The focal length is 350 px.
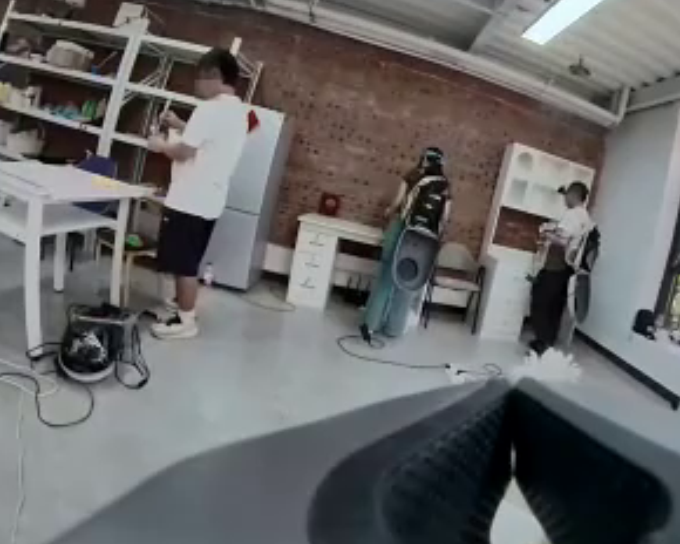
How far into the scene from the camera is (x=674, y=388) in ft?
5.966

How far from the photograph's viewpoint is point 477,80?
3031mm

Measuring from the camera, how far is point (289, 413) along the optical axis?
1770mm

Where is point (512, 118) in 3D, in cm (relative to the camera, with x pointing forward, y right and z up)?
(307.1, 165.3, 157.8)

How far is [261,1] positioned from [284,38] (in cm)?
41.2

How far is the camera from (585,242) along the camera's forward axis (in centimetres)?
239.1

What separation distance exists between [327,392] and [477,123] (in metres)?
2.775

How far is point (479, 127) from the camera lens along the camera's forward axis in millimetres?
3143

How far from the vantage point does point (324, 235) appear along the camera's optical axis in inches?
119.34

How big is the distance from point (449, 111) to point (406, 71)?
1.888ft

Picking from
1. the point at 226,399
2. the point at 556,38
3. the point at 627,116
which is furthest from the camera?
the point at 627,116

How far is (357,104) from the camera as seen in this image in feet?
10.582

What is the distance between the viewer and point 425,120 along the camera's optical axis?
10.482 ft

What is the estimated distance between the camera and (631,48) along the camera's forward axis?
180.3 cm

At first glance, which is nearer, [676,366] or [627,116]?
[676,366]

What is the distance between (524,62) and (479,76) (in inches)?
22.25

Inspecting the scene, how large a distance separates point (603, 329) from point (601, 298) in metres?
0.318

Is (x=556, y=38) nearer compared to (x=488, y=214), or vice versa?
(x=556, y=38)

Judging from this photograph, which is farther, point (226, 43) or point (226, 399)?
point (226, 43)

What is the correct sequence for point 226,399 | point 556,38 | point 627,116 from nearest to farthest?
point 226,399, point 556,38, point 627,116

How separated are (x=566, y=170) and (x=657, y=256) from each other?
131.5cm

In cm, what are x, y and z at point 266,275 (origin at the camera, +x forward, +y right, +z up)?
(375.7, -72.4, -3.9)

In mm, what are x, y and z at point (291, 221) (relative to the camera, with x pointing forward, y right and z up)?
(3561, -464, 469)
